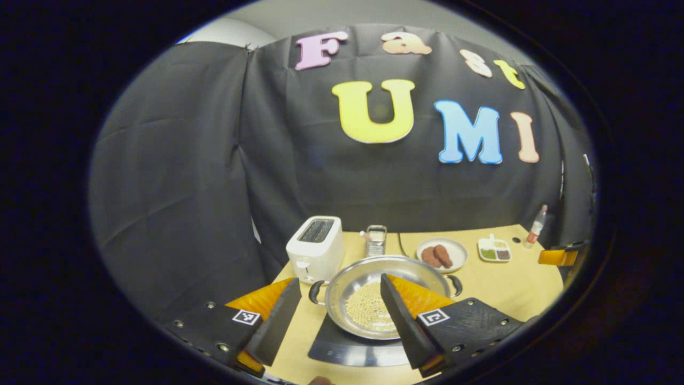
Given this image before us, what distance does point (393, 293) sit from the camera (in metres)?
0.10

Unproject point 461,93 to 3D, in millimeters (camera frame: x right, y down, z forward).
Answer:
(510, -493, 460)

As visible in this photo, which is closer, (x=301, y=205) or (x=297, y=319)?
(x=297, y=319)

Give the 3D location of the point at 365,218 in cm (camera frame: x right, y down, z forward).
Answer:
(10.9, 11.9, 77.3)

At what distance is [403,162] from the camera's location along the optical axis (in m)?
0.64

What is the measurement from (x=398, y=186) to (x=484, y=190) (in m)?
0.45

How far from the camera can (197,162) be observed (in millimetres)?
498

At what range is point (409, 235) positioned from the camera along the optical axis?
711 millimetres

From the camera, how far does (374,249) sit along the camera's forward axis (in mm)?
582

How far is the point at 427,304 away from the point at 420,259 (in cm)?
52.5

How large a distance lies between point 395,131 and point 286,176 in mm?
516

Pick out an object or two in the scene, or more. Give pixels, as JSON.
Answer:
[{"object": "round stainless-steel pot", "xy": [380, 299]}, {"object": "flat black induction cooktop", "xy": [342, 350]}]

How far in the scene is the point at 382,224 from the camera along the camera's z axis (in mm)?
771

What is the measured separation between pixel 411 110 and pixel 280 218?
0.81 meters

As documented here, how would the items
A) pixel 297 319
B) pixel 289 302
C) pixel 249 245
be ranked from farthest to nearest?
pixel 249 245 → pixel 297 319 → pixel 289 302

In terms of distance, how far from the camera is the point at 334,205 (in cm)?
77.3

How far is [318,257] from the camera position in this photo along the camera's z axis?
40.8cm

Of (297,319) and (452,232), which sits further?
(452,232)
